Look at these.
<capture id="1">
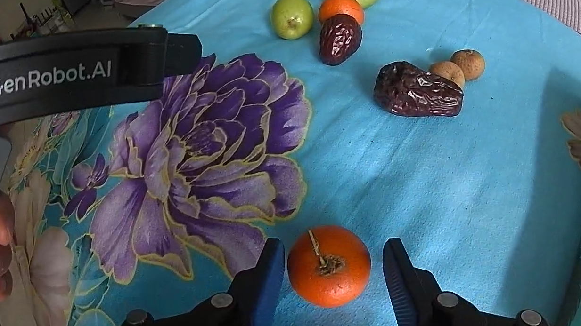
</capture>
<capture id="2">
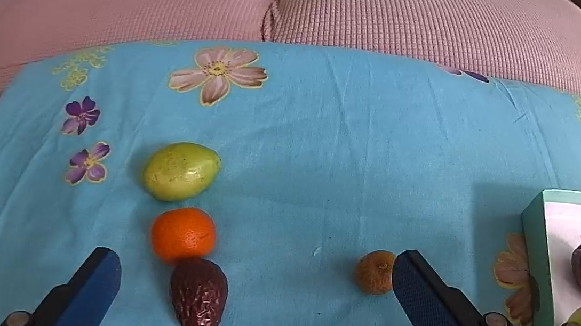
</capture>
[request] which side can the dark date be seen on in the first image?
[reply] Right.
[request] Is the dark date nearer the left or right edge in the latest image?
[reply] Left.
